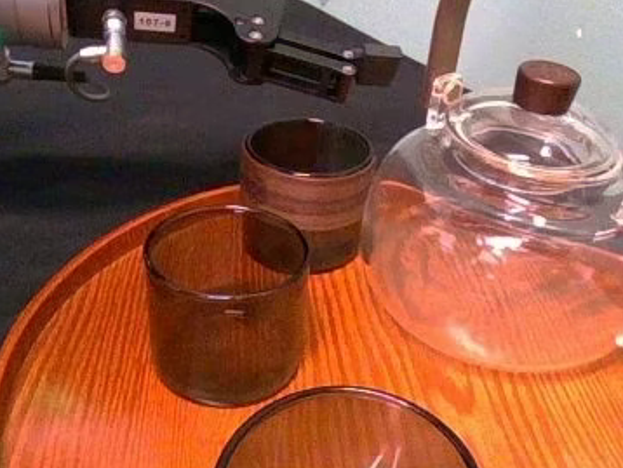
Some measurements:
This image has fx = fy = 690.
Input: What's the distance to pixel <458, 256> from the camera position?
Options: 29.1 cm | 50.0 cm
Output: 29.1 cm
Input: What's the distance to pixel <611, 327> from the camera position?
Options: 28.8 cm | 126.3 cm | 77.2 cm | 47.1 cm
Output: 28.8 cm
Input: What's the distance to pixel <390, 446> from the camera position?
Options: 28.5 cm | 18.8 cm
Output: 18.8 cm
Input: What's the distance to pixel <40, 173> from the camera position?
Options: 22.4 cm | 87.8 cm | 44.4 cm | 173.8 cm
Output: 44.4 cm
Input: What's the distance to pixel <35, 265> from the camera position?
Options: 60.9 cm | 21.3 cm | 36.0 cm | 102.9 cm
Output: 36.0 cm
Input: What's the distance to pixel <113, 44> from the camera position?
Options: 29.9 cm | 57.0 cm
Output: 29.9 cm
